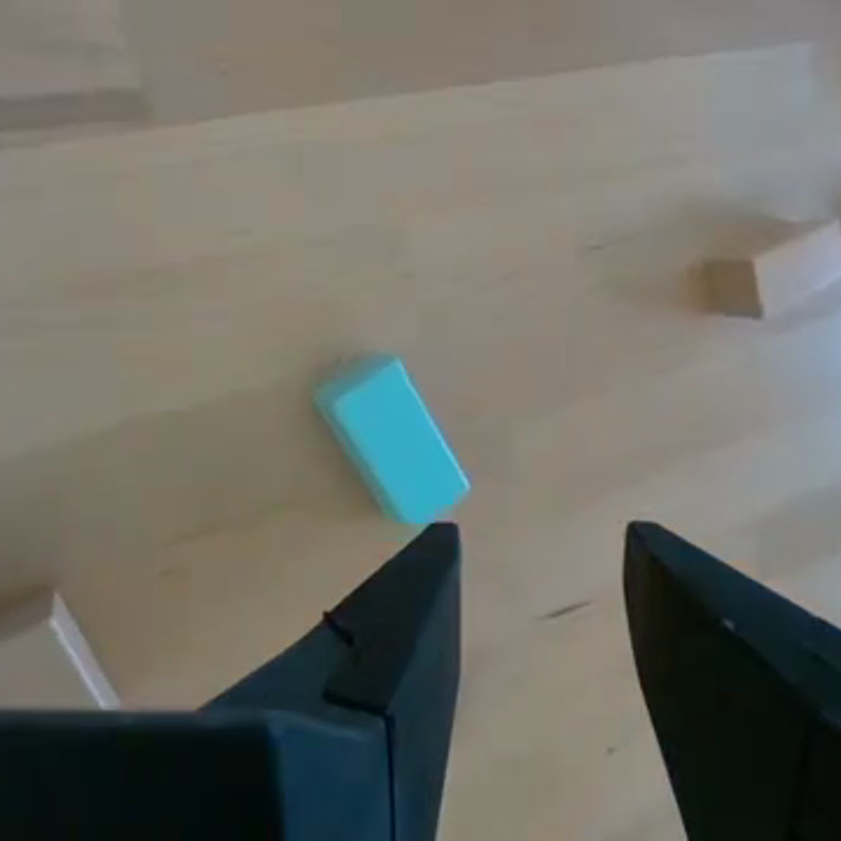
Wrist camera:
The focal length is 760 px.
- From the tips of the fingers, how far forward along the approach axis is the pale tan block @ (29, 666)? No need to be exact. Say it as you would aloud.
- One hundred seven millimetres.
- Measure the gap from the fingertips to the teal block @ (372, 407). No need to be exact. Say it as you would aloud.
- One hundred seventy-three millimetres.
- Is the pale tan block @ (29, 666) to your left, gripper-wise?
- Yes.
